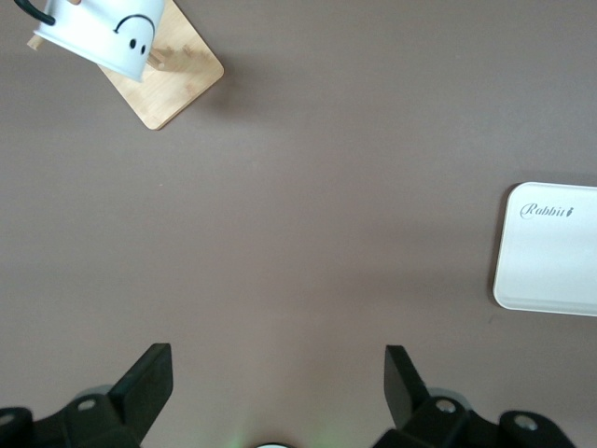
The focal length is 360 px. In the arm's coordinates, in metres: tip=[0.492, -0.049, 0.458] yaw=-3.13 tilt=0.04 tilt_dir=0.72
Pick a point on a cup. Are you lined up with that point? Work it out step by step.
Cup: at (110, 33)
Spot straight below the gripper: (303, 234)
Error right in the image ≈ -0.168 m
Error up in the image ≈ 0.225 m
Image right, in the arm's axes = (cos(yaw), sin(yaw)) = (cos(-3.13), sin(-3.13)) = (-1.000, -0.012)
Image up, in the arm's axes = (-sin(yaw), cos(yaw)) = (0.012, -1.000)
Move = error right · image right + error up · image up = -0.168 · (-1.000, -0.012) + 0.225 · (0.012, -1.000) = (0.171, -0.223) m
Target = tip + move = (0.492, -0.049) + (0.171, -0.223) = (0.663, -0.272) m
Length of the move = √(0.171² + (-0.223)²) = 0.281 m
Lined up (within 0.02 m)? 0.281 ≥ 0.02, so no
